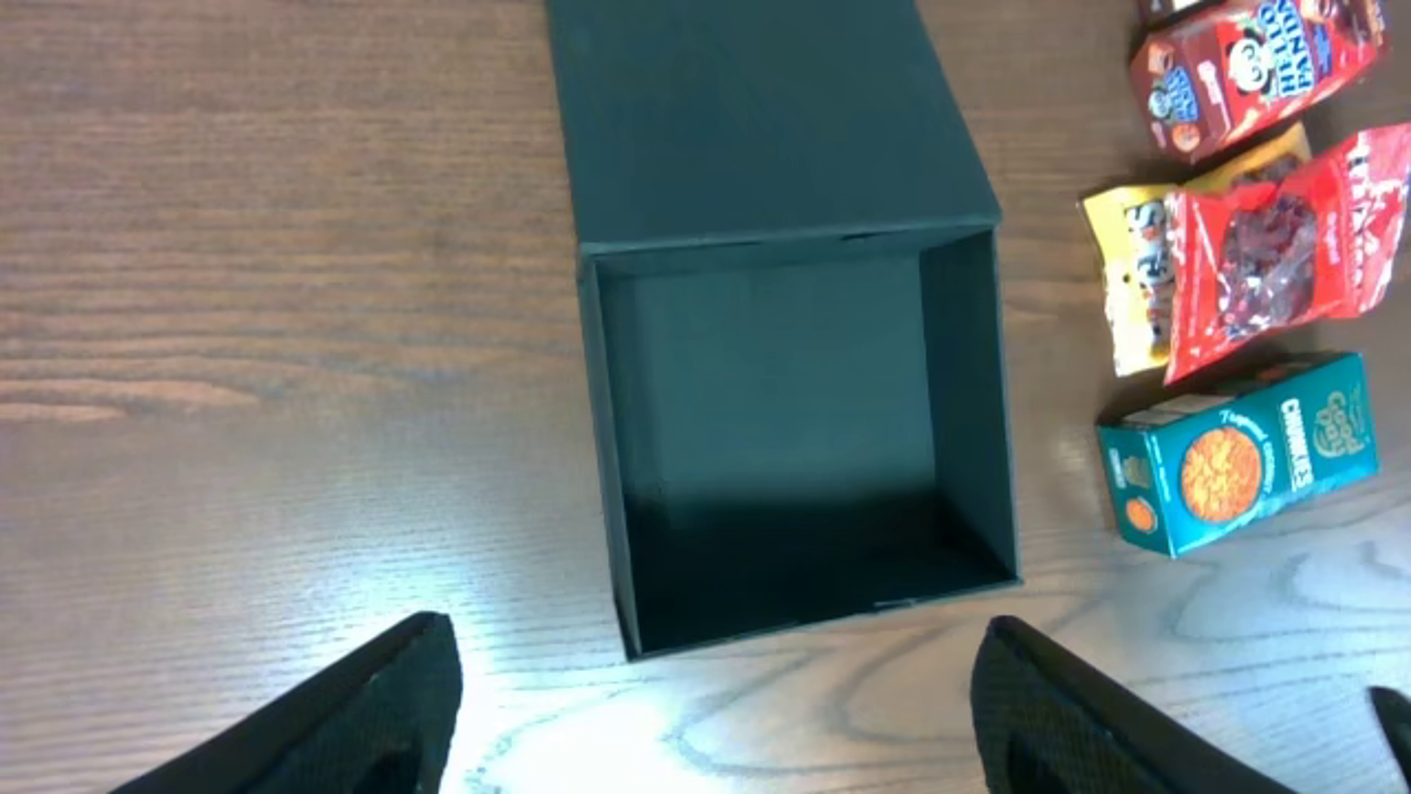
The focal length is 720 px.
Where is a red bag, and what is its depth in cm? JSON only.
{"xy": [1282, 245], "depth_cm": 40.0}
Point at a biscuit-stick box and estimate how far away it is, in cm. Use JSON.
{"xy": [1242, 448], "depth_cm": 42.0}
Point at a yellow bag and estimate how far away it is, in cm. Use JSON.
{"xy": [1125, 210], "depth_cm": 42.6}
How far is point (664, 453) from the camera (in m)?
0.40
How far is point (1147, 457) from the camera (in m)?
0.41
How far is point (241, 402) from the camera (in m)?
0.35
